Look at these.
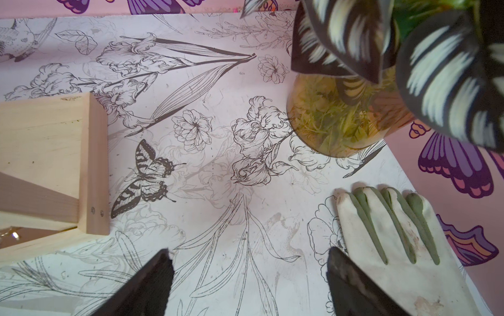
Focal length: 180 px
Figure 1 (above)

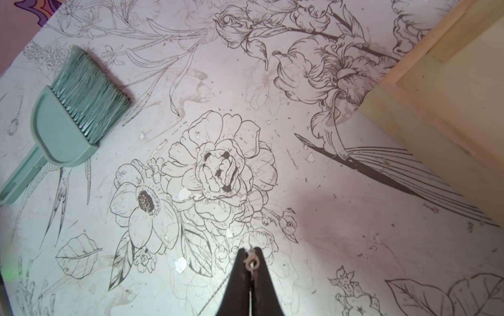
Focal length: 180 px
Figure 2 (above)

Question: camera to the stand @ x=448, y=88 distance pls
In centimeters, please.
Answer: Somewhere near 14.2 cm.

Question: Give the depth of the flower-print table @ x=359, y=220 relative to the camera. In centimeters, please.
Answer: Close to 14.1 cm.

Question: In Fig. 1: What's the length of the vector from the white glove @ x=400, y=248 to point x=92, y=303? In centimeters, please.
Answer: About 33.4 cm.

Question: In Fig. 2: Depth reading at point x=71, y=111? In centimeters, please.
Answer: It's 21.2 cm away.

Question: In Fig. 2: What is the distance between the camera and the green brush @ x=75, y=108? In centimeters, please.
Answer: About 21.0 cm.

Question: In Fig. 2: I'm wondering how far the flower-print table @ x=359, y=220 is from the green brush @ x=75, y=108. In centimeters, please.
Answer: About 31.4 cm.

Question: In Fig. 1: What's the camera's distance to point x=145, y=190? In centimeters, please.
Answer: Roughly 21.3 cm from the viewpoint.

